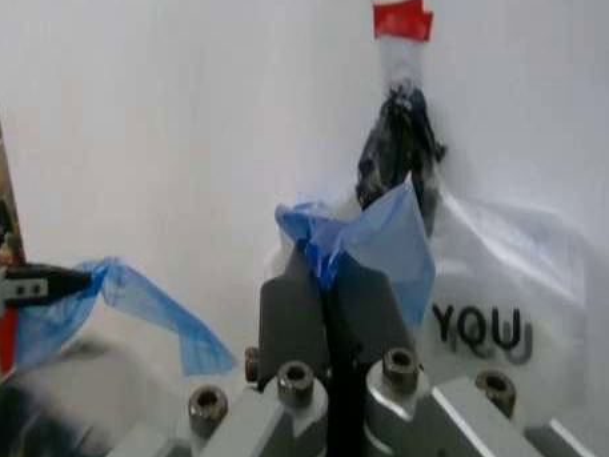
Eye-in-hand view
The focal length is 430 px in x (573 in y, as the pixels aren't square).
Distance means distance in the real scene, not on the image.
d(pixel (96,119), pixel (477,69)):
56.0 cm
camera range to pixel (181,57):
58.2 cm
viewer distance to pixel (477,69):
43.3 cm
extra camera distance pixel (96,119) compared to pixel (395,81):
21.3 cm
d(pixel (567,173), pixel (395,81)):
17.3 cm
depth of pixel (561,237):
41.4 cm
